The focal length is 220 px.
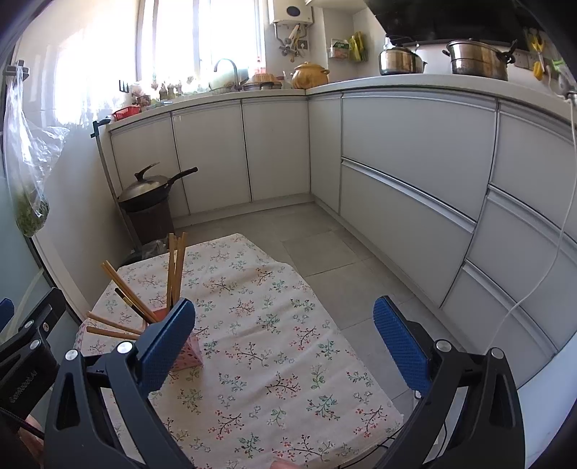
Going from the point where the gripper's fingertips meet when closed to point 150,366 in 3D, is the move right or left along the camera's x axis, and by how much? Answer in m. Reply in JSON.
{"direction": "left", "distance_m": 0.053}

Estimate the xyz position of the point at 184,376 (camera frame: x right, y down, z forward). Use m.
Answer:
(-0.182, 0.249, 0.317)

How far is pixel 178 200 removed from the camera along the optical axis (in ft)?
4.090

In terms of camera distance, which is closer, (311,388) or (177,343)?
(177,343)

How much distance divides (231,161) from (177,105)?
48.1 centimetres

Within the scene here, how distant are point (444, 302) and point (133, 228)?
1473 millimetres

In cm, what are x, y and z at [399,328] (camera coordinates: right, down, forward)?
(5.2, 4.1, 8.5)

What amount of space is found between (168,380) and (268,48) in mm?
2086

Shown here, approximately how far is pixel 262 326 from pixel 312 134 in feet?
3.878

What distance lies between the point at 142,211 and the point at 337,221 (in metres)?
1.085

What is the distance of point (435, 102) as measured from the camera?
1.388ft

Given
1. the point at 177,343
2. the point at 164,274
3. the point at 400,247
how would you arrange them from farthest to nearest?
1. the point at 400,247
2. the point at 164,274
3. the point at 177,343

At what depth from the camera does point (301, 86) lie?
109.7 cm

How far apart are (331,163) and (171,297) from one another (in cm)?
103.8

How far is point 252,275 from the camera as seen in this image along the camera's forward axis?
545mm

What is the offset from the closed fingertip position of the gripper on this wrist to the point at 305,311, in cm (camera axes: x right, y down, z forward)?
(4.1, 11.5, 31.4)

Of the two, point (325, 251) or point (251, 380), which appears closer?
point (251, 380)

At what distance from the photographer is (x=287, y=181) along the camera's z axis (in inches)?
55.91

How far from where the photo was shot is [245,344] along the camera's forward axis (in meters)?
0.383

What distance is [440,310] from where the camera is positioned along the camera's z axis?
61.2cm

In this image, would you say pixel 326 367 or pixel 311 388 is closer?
pixel 311 388

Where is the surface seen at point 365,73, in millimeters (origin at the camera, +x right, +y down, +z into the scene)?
(607, -1240, 1251)

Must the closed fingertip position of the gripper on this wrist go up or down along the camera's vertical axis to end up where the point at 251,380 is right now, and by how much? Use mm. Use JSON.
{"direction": "down", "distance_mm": 203}

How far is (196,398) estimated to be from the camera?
282 millimetres

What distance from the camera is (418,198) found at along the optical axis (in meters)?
0.621

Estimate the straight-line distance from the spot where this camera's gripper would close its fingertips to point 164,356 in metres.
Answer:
0.077

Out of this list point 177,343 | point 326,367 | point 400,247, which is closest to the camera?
point 177,343
